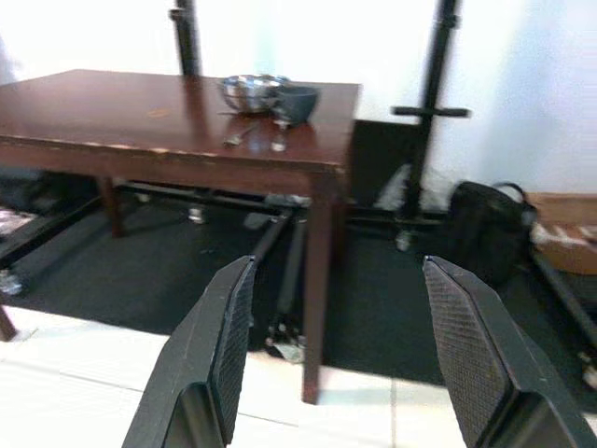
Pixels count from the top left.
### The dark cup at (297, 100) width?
7.5 cm

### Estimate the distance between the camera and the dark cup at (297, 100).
75.5 cm

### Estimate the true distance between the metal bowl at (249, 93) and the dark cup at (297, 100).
11.1 cm

